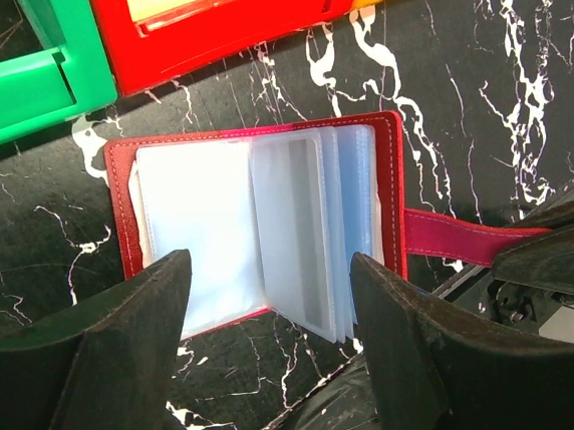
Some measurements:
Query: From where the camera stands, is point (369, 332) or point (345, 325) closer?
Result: point (369, 332)
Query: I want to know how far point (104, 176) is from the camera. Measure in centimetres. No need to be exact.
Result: 18
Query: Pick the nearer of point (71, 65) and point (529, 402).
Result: point (529, 402)
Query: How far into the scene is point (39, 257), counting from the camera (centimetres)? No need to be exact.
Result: 17
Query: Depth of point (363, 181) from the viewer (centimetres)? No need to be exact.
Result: 16
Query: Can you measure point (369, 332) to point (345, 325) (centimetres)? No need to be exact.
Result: 6
